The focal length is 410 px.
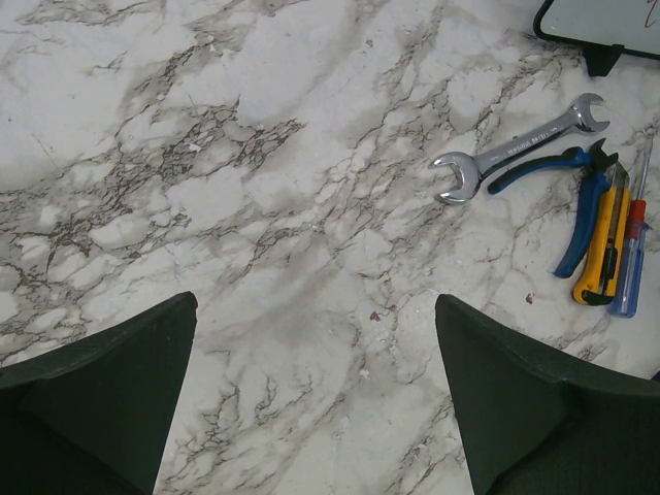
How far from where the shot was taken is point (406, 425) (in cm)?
32.7

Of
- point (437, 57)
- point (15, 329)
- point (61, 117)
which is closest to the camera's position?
point (15, 329)

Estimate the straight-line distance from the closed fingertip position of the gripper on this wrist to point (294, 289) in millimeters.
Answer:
171

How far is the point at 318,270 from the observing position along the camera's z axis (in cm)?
32.5

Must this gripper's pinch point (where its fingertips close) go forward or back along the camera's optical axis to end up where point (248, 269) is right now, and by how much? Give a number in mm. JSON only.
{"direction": "forward", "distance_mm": 163}

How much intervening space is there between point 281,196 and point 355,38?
16.4 centimetres

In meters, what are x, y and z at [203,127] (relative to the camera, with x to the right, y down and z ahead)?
(-0.102, -0.099, 0.317)

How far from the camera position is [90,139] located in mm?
295

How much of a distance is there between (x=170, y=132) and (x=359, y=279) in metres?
0.188

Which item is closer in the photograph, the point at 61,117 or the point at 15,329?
the point at 15,329

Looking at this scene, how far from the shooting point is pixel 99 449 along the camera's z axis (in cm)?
8.8

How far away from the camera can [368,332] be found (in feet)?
1.080

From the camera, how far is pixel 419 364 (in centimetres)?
33.6

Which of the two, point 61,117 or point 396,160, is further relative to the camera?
point 396,160

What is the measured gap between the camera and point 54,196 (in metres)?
0.284

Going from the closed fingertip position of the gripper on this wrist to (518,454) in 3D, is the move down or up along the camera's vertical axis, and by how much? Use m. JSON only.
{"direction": "down", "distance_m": 0.024}

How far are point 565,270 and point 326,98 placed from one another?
268 millimetres

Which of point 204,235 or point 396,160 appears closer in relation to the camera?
point 204,235

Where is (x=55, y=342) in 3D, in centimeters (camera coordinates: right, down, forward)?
(-19.0, 6.2, 27.3)

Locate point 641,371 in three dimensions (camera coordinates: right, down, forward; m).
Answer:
(0.304, 0.117, 0.393)

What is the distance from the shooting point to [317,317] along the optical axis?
0.320 metres

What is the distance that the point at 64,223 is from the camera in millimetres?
284

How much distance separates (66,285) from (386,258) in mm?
240

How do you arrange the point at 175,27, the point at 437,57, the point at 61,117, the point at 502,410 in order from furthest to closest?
the point at 437,57 → the point at 175,27 → the point at 61,117 → the point at 502,410

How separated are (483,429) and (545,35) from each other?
0.422 meters

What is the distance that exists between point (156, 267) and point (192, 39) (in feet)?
0.611

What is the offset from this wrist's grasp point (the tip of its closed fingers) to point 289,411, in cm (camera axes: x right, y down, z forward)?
(-2.7, 10.2, 15.6)
